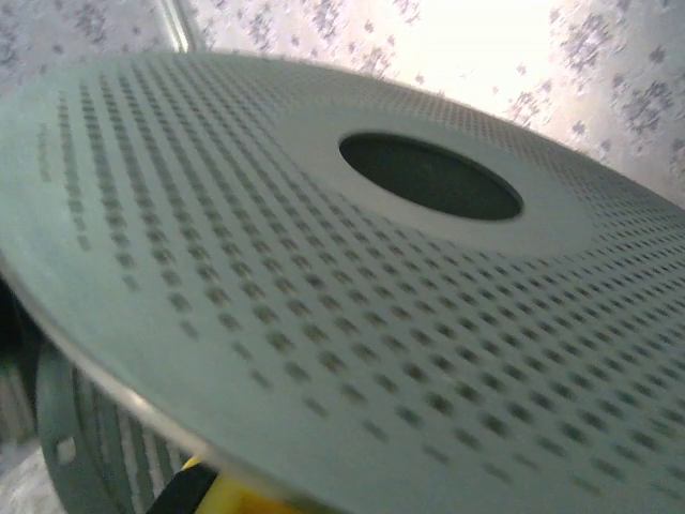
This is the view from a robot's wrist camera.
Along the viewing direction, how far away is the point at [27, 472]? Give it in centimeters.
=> 48.4
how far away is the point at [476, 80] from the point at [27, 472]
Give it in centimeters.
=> 68.8
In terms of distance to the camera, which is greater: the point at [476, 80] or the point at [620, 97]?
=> point at [476, 80]
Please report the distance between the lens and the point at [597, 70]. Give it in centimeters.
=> 40.4
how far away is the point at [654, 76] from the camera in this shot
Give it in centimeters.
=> 38.4
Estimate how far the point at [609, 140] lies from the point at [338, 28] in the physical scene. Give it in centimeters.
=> 34.0
